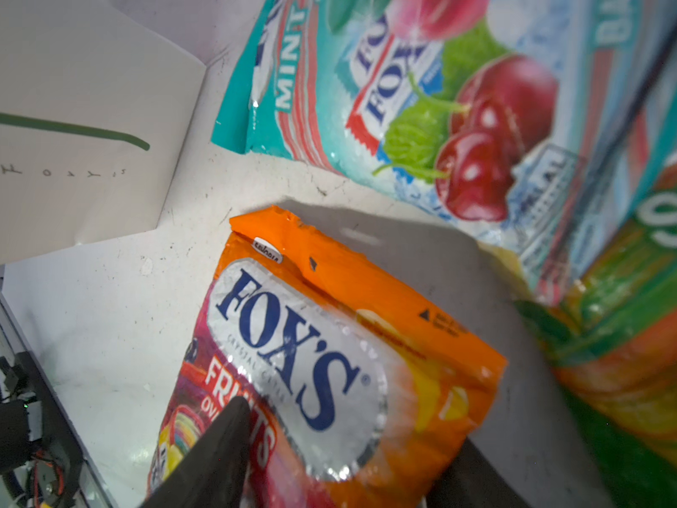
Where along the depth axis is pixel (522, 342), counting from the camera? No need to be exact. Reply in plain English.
The estimated depth of pixel (522, 342) from the camera is 4 inches.

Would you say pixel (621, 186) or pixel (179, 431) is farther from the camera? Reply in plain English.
Between pixel (621, 186) and pixel (179, 431), the greater distance from the camera belongs to pixel (179, 431).

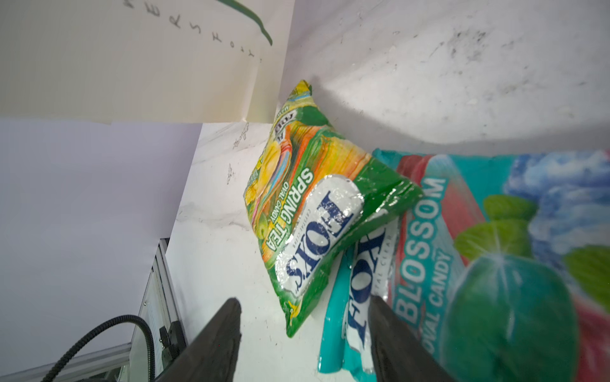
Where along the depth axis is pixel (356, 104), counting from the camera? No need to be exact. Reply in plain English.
The estimated depth of pixel (356, 104) from the camera is 7 inches.

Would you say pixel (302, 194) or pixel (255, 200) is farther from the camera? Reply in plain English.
Between pixel (302, 194) and pixel (255, 200), the greater distance from the camera belongs to pixel (255, 200).

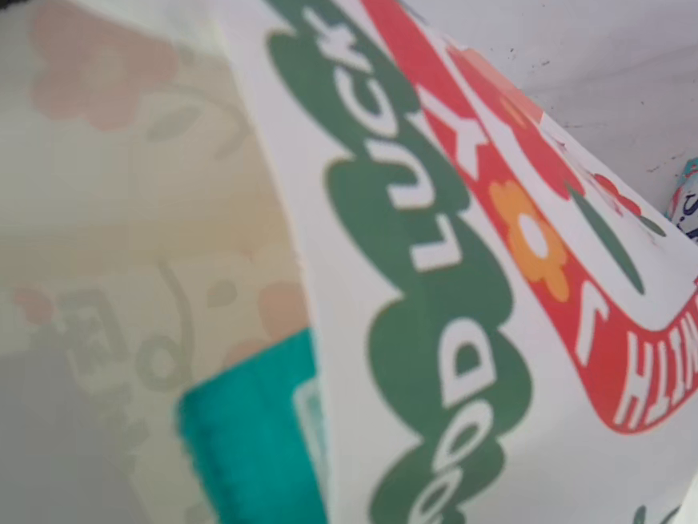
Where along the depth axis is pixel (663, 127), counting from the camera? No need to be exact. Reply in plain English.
The estimated depth of pixel (663, 127) from the camera is 13 inches.

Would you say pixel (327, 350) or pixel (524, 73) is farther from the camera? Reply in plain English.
Between pixel (327, 350) and pixel (524, 73), the greater distance from the camera belongs to pixel (524, 73).

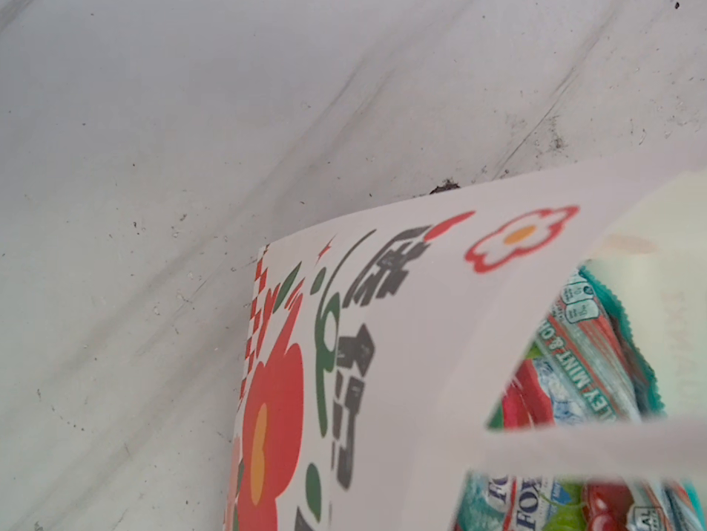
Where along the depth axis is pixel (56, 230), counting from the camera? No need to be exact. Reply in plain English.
The estimated depth of pixel (56, 230) from the camera is 14 inches.

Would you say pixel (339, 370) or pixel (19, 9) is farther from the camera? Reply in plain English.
Between pixel (339, 370) and pixel (19, 9), the greater distance from the camera belongs to pixel (19, 9).

